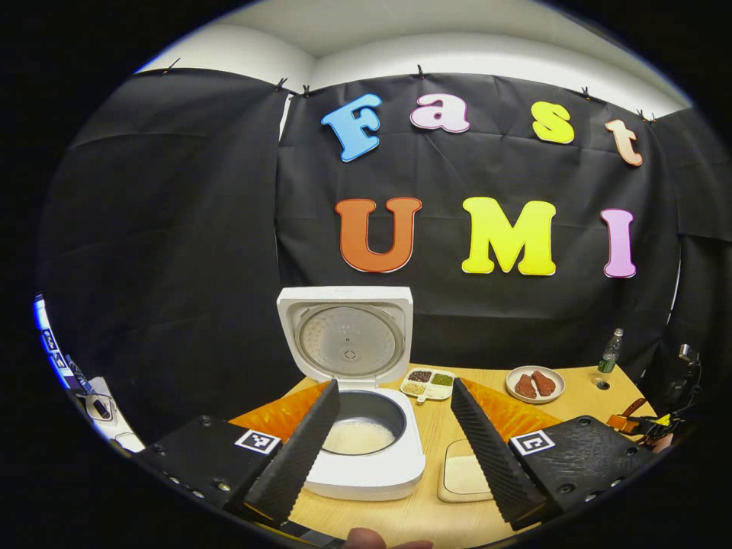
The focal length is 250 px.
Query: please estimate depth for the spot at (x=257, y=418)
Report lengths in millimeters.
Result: Roughly 90 millimeters
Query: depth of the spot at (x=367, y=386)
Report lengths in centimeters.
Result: Roughly 45.3 centimeters
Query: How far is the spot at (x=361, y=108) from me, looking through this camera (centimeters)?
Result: Roughly 77.2 centimeters
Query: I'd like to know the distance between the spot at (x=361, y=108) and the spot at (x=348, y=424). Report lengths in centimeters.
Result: Roughly 117.6 centimeters
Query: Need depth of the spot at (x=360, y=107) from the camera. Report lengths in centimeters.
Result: Roughly 76.9 centimeters
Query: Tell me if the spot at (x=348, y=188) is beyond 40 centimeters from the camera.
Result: Yes
